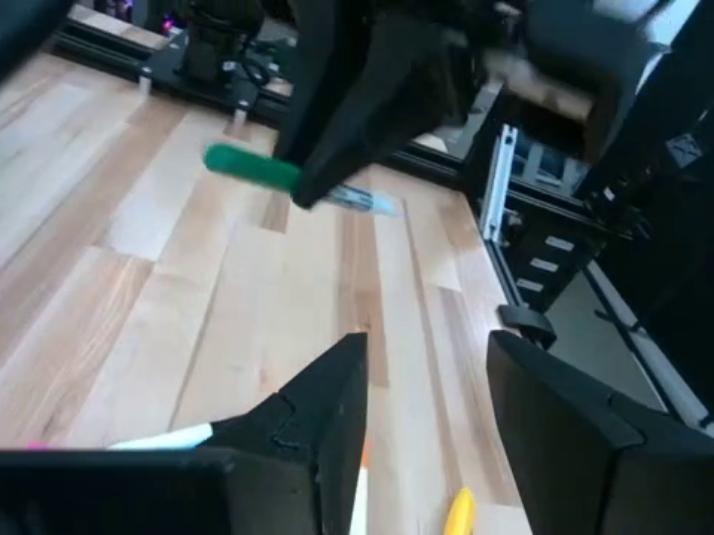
Which of these is closer to the viewer: pixel 659,357 or pixel 621,400? Pixel 621,400.
Okay, pixel 378,415 versus pixel 534,480: which one's closer to the camera? Pixel 534,480.
I'd like the distance from the camera to pixel 359,159. 7.5 inches.
Calculate the distance from pixel 659,357 to pixel 359,159. 94.9 inches.
Is pixel 265,419 farther from the camera than pixel 469,497, or is it the other way around? Pixel 469,497.
